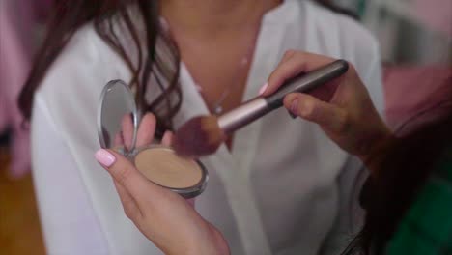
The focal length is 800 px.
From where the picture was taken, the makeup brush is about 70.9 cm away.
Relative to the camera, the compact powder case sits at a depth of 70.3 cm.
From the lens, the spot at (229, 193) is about 79.1 cm away.
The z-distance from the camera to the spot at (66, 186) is 80.5 cm.
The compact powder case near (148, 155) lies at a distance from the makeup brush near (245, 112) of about 9.4 cm.
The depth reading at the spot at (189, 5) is 84.1 cm.
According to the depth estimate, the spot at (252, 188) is 82.4 cm from the camera.
